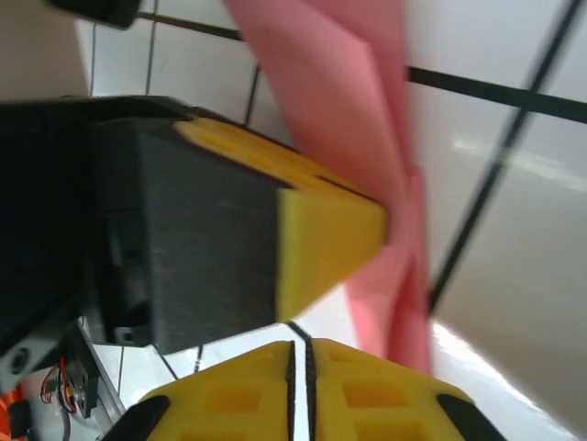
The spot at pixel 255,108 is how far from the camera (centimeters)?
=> Roughly 15.0 cm.
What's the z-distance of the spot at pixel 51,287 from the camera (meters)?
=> Roughly 0.082 m.
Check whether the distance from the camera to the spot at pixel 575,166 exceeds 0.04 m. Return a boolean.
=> True
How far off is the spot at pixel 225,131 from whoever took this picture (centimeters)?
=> Roughly 10.9 cm.
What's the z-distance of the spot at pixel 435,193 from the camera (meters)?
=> Roughly 0.101 m.
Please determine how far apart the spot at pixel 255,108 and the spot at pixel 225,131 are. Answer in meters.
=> Roughly 0.046 m.
